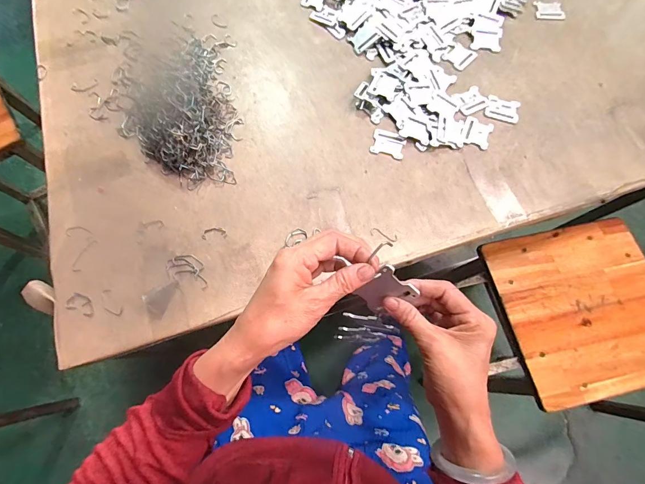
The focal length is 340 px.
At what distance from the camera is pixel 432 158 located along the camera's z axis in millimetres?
532

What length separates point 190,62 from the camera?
558mm

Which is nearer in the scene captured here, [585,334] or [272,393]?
[272,393]

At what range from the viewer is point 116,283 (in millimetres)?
449

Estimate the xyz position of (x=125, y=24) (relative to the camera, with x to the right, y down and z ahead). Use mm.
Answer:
(-369, -406, 594)

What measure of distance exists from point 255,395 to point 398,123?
480 mm

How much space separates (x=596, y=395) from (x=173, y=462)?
0.665 meters

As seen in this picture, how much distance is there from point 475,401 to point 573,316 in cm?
48.0

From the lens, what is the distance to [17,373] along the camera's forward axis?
116.7cm

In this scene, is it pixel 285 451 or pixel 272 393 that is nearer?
pixel 285 451

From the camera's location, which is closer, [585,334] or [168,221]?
[168,221]

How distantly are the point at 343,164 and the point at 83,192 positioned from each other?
393mm

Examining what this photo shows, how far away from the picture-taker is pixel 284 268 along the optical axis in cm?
25.1

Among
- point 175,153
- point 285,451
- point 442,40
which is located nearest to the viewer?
point 285,451

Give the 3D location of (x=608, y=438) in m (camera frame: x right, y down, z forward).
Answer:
(0.920, 0.634, 1.165)

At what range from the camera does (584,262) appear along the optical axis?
2.153 feet

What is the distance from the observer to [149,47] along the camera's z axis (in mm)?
566

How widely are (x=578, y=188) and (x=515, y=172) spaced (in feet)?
0.299

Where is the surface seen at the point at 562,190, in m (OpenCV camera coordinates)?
(0.355, -0.077, 0.522)

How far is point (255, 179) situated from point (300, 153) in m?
0.083

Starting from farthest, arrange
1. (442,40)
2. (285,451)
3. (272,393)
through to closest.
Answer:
1. (442,40)
2. (272,393)
3. (285,451)

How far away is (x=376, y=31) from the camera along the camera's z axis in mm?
585

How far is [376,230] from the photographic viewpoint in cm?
49.2
